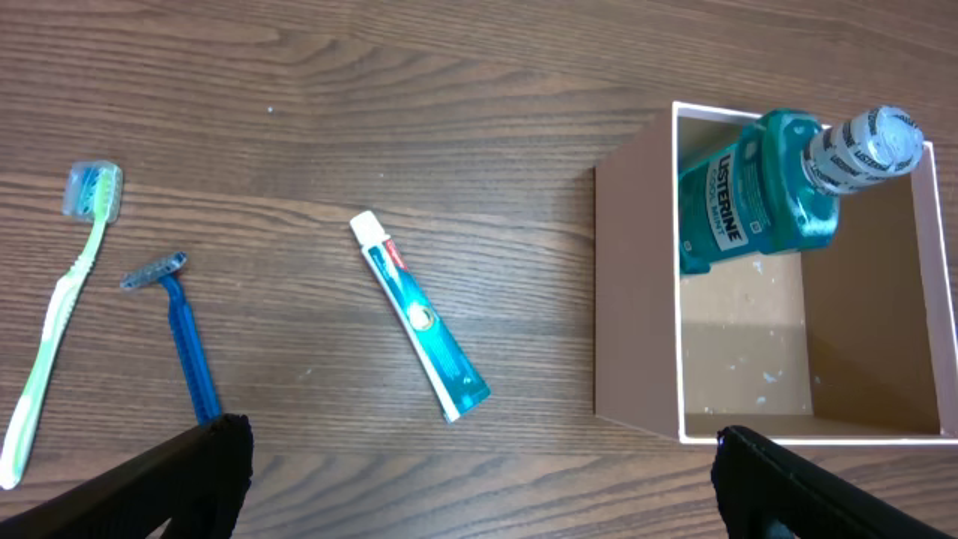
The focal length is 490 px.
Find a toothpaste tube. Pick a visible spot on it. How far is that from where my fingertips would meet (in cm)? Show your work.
Where the fingertips would meet: at (475, 443), depth ~ 9.5 cm
Toothpaste tube: at (460, 387), depth ~ 31.4 cm
Ahead = object depth - fingertip depth = 31.4 - 9.5 = 21.9 cm
Right of the fingertips ~ -1.2 cm
Down from the fingertips ~ 4.1 cm
Distance = sqrt(ahead**2 + right**2 + down**2) = sqrt(21.9**2 + (-1.2)**2 + 4.1**2) = 22.3 cm
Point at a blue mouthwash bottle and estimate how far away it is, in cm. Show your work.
Location: (764, 192)
Opposite edges: (781, 110), (812, 247)
Span in pixels = sqrt((812 - 781)**2 + (247 - 110)**2) = 140 px
Physical span ~ 7.3 cm
Distance from the camera = focal length * physical span / span in pixels = 490 * 7.3 / 140 = 25.6 cm
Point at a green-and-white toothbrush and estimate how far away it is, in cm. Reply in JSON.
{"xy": [95, 184], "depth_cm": 28.3}
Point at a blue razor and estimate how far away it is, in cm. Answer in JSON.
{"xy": [160, 270], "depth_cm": 28.1}
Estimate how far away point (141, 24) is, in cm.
31.7
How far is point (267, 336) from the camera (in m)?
0.30
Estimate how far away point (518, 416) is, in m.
0.33
